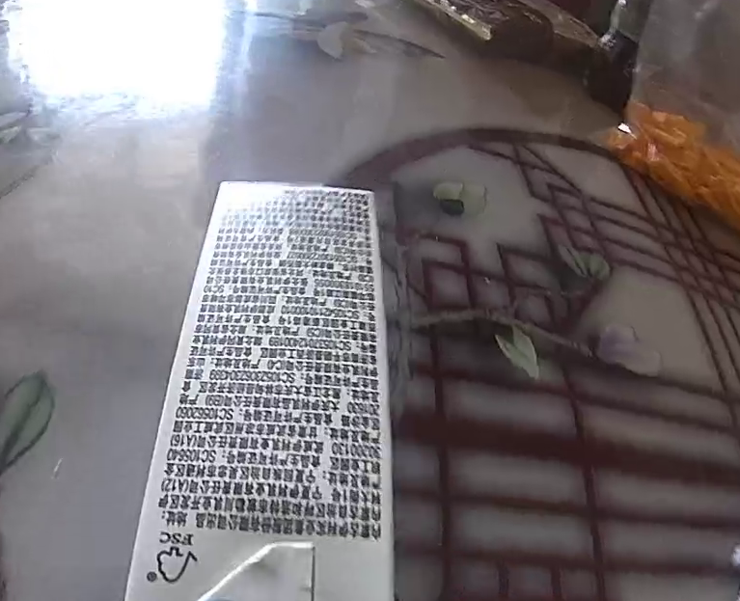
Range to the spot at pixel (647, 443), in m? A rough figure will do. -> 0.19m
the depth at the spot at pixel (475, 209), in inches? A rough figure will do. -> 10in
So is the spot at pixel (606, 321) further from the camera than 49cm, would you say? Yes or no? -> no
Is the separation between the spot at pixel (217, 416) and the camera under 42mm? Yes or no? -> no
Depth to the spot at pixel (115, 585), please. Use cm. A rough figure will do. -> 11cm
